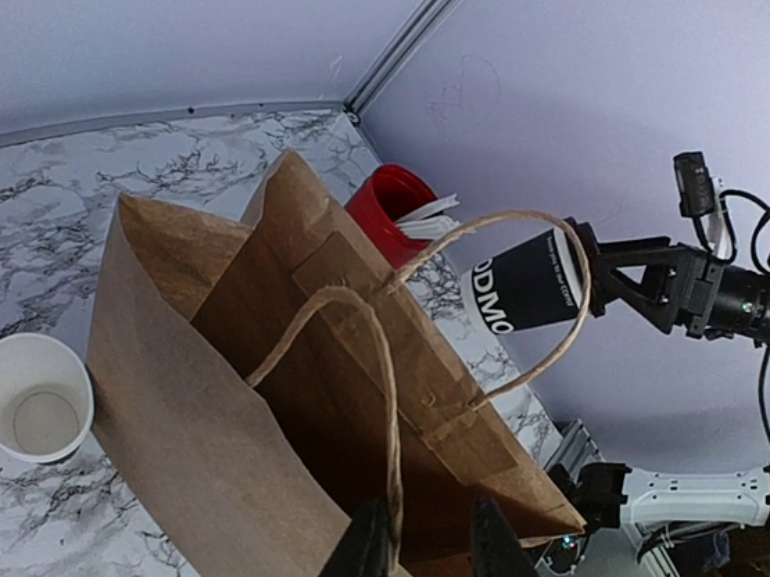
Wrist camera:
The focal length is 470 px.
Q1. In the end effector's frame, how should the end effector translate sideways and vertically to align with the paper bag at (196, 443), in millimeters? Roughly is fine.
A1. Left by 114 mm, down by 72 mm

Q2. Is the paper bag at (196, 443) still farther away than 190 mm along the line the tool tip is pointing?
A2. No

